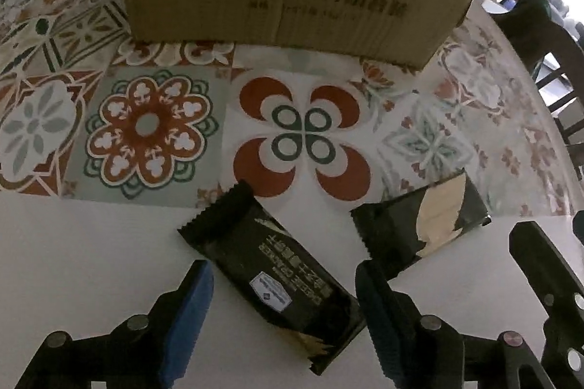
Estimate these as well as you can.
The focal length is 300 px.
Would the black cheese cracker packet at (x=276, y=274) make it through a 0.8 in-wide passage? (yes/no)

no

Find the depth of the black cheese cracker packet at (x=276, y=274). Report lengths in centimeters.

approx. 12.4 cm

